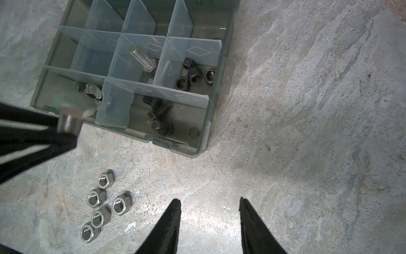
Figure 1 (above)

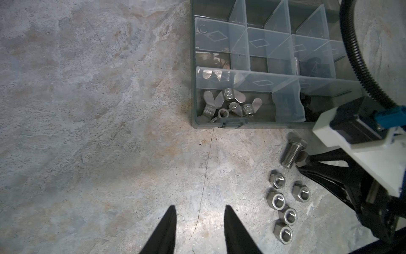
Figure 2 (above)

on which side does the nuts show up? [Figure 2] right
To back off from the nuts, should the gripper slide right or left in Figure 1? right
